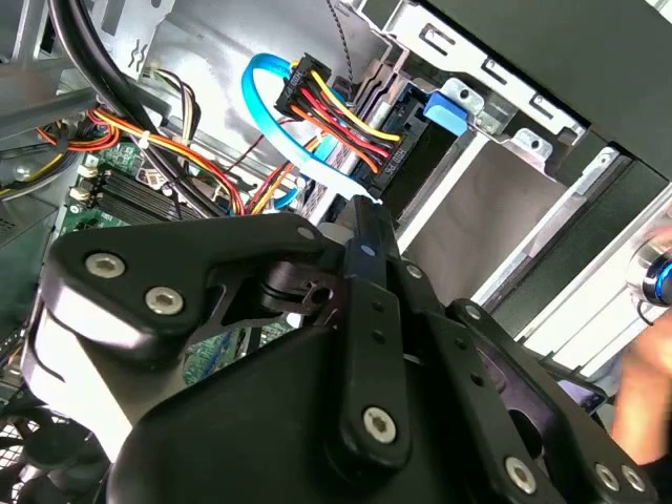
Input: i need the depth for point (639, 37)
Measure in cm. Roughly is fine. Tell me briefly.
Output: About 13 cm from the camera.
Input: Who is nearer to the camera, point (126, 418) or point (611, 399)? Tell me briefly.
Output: It's point (126, 418).
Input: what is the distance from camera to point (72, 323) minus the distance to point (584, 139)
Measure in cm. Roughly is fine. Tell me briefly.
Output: That's about -8 cm.
